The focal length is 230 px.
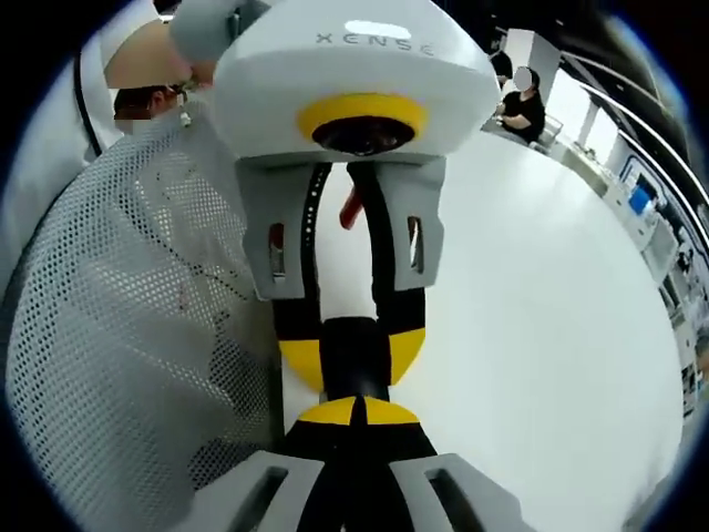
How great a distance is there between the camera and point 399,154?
0.075 meters

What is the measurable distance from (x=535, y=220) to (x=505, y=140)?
0.540 meters

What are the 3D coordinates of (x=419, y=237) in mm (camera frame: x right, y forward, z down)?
(29, 104, -21)

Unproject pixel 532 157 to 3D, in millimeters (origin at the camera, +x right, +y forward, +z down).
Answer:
(573, 514, -411)

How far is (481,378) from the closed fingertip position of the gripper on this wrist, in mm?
89

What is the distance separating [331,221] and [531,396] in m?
0.253

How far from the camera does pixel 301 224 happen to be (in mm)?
92

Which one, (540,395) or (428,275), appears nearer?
(428,275)

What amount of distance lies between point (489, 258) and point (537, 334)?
0.314ft

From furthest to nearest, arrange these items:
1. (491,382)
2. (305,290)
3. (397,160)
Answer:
(491,382)
(305,290)
(397,160)

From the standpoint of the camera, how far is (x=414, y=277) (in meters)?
0.108

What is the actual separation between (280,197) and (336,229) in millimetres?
142

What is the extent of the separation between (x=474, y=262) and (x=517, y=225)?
0.133 metres

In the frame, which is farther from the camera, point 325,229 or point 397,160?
point 325,229

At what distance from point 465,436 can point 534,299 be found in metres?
0.160

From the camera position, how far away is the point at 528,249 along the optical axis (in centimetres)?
23.9

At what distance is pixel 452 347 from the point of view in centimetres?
16.4

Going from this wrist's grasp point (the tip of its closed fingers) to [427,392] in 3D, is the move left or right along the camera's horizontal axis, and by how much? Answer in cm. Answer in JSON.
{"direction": "right", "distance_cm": 3.8}

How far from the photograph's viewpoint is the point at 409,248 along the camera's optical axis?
0.103m

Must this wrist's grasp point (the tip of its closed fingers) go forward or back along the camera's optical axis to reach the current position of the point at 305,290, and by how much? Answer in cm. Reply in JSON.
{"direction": "back", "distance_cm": 2.3}

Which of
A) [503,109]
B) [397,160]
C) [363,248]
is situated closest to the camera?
[397,160]

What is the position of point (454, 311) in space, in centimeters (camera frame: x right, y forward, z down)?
(8.3, 18.2, 2.3)

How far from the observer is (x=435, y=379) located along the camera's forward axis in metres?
0.150

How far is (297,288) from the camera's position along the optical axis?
0.102 m

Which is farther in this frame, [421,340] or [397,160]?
[421,340]

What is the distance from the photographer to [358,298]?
7.26 inches

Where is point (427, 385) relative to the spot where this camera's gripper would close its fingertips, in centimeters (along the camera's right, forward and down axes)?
(3.8, 2.0, 1.5)
